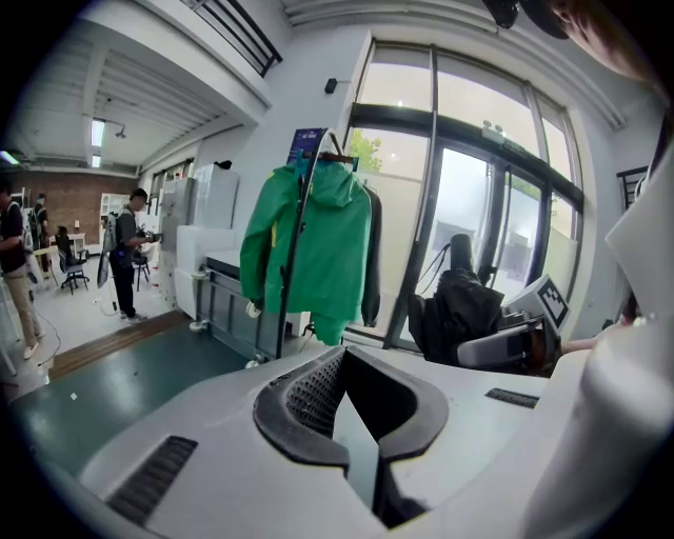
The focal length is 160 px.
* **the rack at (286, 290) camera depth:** 52.0 centimeters.
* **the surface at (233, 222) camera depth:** 163.0 centimeters.
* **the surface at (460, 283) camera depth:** 15.1 centimeters.
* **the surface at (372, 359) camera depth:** 8.6 centimeters.
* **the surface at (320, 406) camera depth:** 7.7 centimeters.
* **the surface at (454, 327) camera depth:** 13.6 centimeters.
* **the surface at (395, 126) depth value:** 137.5 centimeters.
